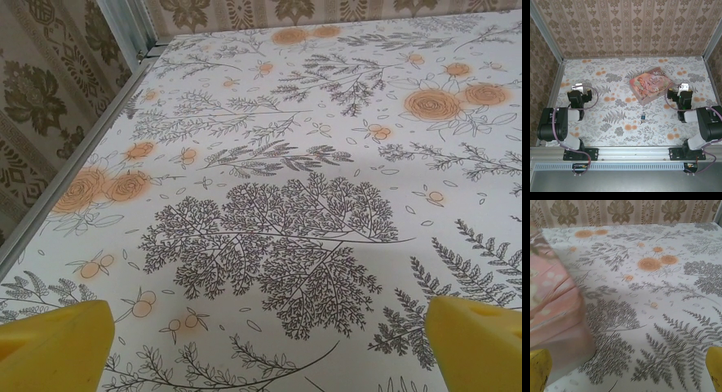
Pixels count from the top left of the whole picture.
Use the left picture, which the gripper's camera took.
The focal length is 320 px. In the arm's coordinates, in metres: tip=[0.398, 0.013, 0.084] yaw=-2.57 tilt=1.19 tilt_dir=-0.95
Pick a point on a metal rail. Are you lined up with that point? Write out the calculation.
Metal rail: at (122, 24)
Going straight down, the gripper lands at: (288, 371)
Gap right in the image ~ -0.190 m
Gap up in the image ~ 0.401 m
Image right, in the arm's axes = (cos(yaw), sin(yaw)) = (cos(-2.57), sin(-2.57)) = (-0.841, -0.541)
Image up, in the arm's axes = (-sin(yaw), cos(yaw)) = (0.541, -0.841)
Move = gap right * image right + gap up * image up = -0.190 * (-0.841, -0.541) + 0.401 * (0.541, -0.841) = (0.377, -0.234) m
New position = tip + move = (0.398, 0.013) + (0.377, -0.234) = (0.775, -0.221) m
Length of the move = sqrt(0.377**2 + (-0.234)**2) = 0.444 m
Lined up (within 0.02 m)? 0.444 >= 0.02, so no
